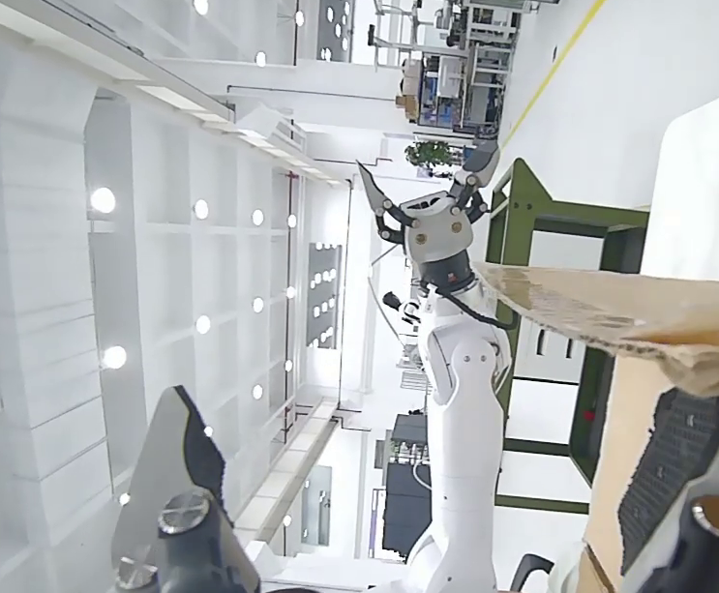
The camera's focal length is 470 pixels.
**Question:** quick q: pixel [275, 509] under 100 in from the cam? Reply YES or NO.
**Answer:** NO.

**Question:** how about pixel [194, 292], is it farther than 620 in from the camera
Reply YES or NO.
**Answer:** NO.

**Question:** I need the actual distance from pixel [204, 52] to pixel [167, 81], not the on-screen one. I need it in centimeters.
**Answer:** Roughly 88.1 cm.

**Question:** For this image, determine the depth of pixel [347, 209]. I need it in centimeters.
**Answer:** Roughly 769.3 cm.

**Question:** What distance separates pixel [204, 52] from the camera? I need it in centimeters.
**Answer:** Roughly 618.3 cm.

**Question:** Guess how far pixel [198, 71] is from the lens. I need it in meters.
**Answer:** Roughly 6.147 m.

